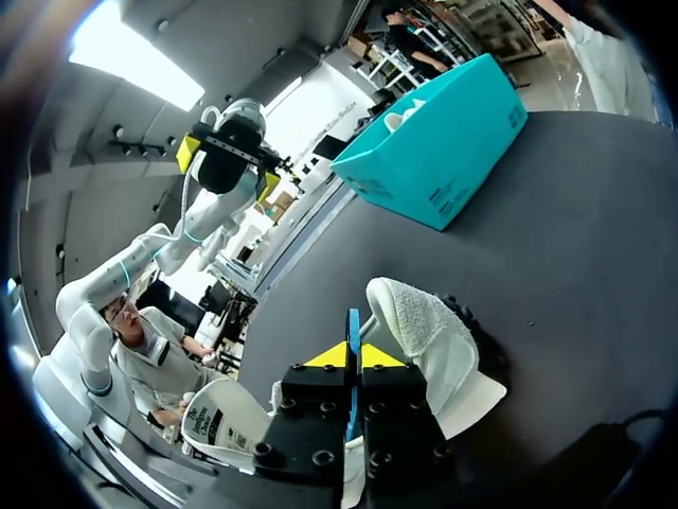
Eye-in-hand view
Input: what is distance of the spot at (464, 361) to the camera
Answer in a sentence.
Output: From the lens, the spot at (464, 361) is about 9.1 cm away.
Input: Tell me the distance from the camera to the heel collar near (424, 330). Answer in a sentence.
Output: The estimated depth of the heel collar near (424, 330) from the camera is 8.9 cm.
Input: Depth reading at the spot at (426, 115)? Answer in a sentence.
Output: From the lens, the spot at (426, 115) is about 21.4 cm away.
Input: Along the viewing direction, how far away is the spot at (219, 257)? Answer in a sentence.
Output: The distance from the camera to the spot at (219, 257) comes out to 178.6 cm.
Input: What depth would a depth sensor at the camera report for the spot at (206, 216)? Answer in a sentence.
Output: The distance between the lens and the spot at (206, 216) is 45.1 cm.
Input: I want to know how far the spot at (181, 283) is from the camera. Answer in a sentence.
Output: The picture puts the spot at (181, 283) at a depth of 416.3 cm.
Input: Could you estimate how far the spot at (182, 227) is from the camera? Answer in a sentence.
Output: By my estimate, the spot at (182, 227) is 41.2 cm from the camera.
